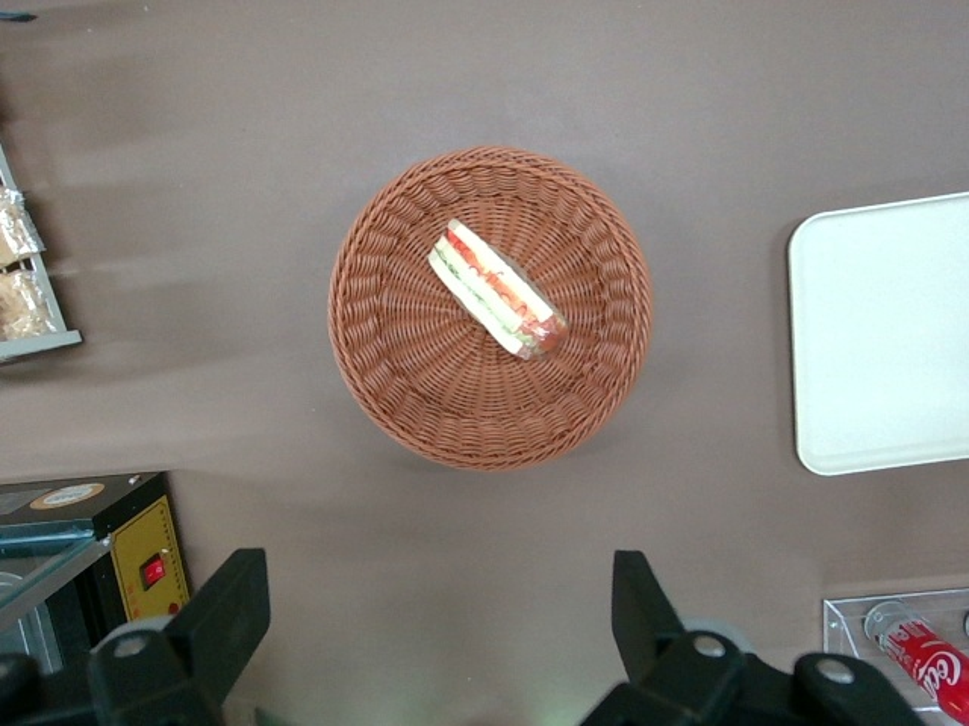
Looking down the gripper's axis, the fingertips are behind the basket at (473, 407) by 43 centimetres.
